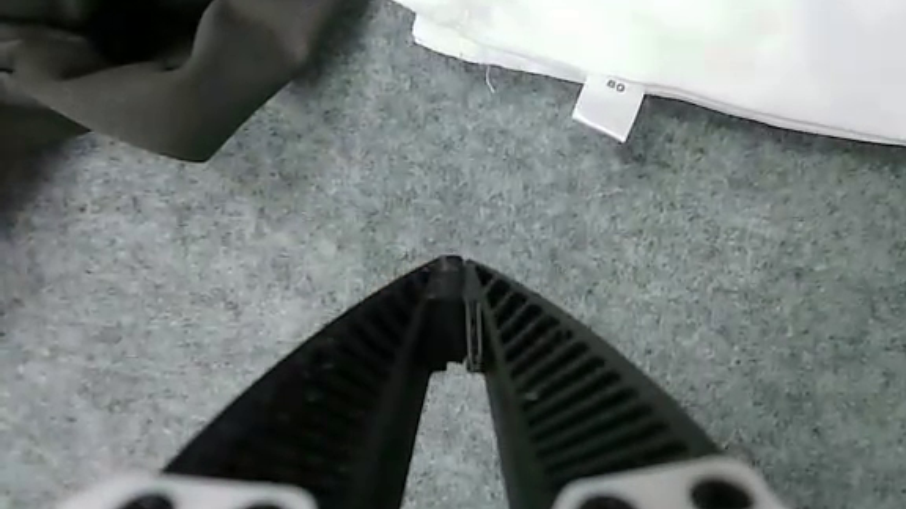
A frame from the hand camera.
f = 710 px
How broad is the small tag? -> Somewhere near 0.016 m.
Camera-to-dark shirt range? -> Roughly 0.175 m.
